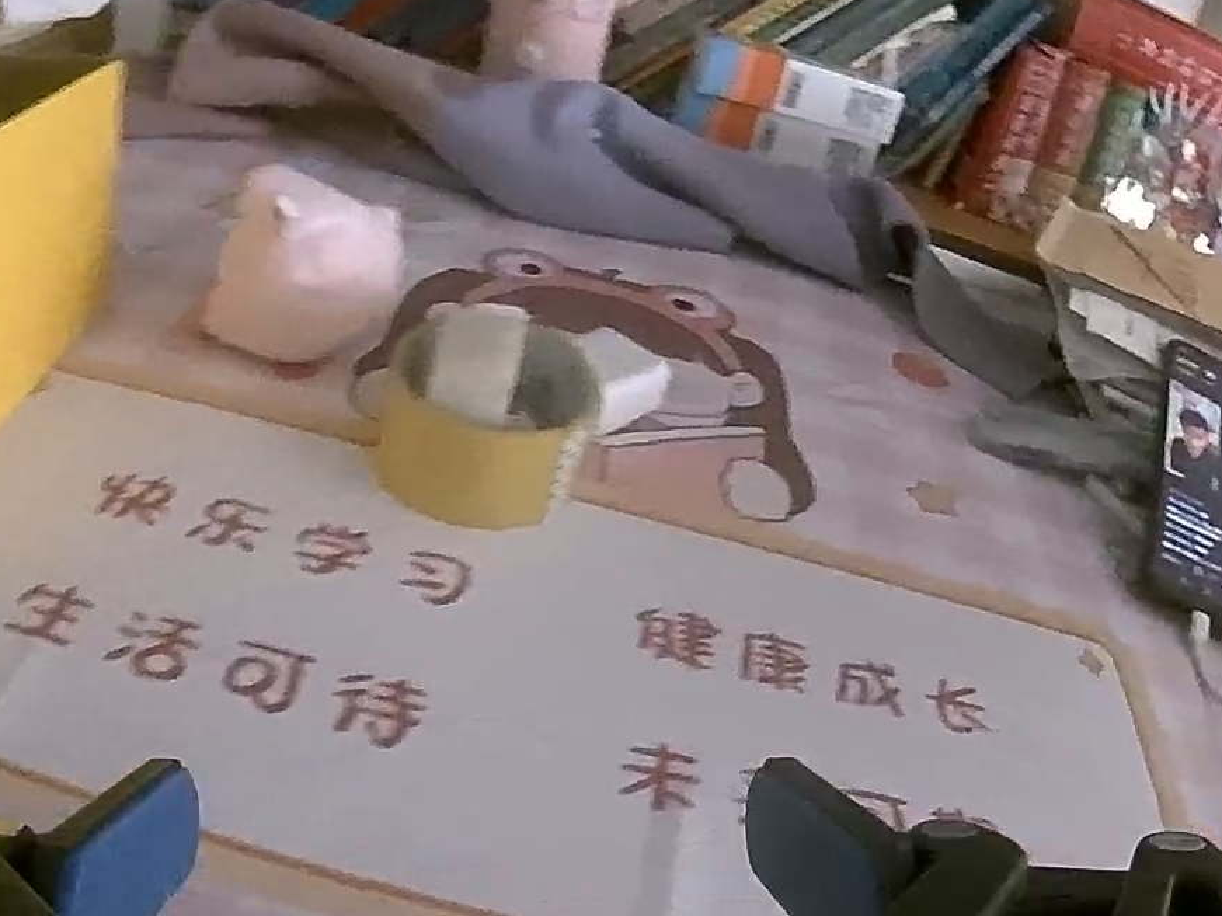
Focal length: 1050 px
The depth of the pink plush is 41.0 cm.
